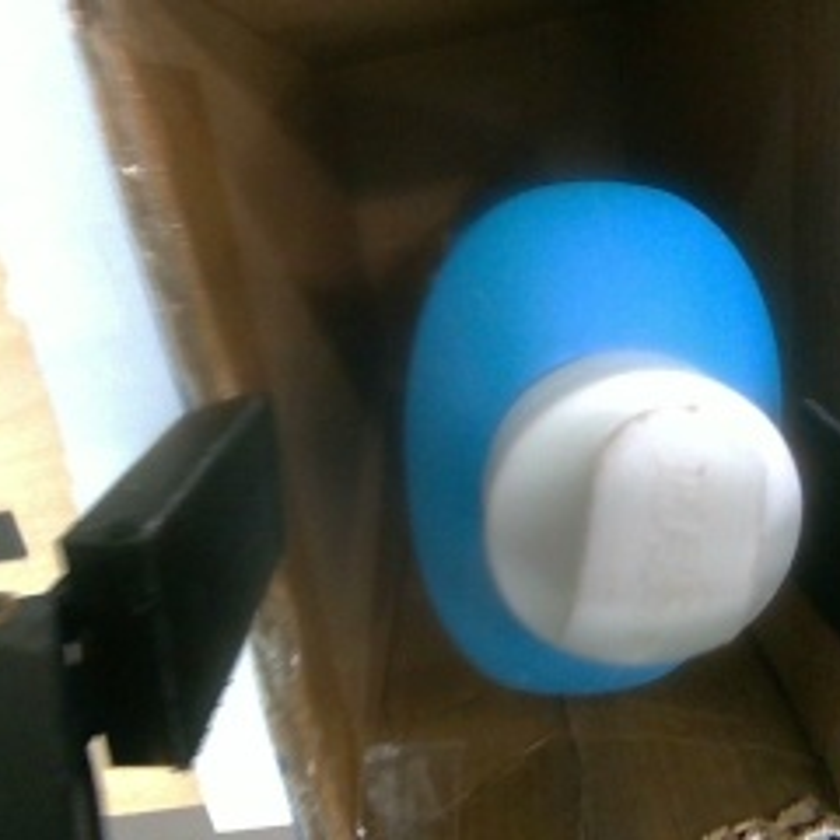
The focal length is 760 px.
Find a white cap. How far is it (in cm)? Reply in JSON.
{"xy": [642, 481], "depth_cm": 6.8}
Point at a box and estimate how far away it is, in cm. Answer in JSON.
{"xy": [281, 187], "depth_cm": 15.5}
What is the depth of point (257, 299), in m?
0.127
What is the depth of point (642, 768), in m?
0.147
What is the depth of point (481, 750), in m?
0.156
